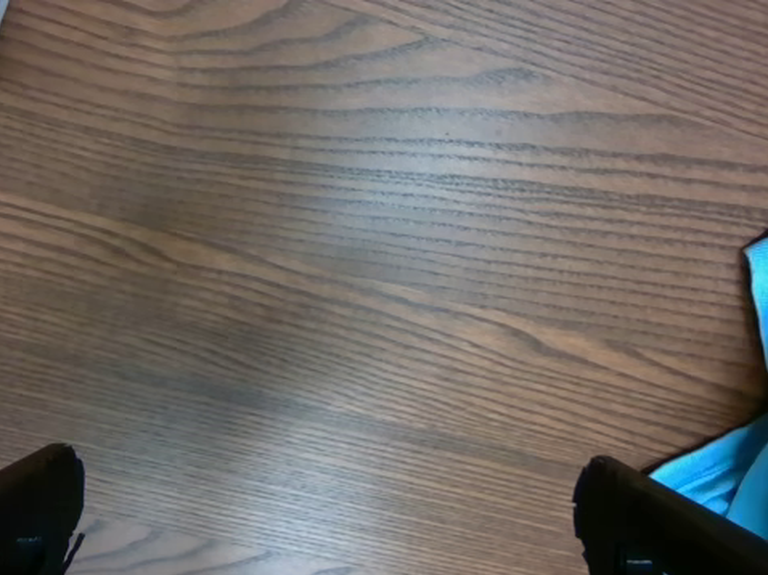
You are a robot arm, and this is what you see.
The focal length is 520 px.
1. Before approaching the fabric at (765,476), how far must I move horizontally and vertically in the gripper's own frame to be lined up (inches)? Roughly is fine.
The alignment correction needed for the fabric at (765,476) in the end effector's frame is 9in to the right and 6in down.
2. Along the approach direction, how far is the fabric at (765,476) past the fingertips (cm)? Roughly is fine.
About 14cm along the axis.
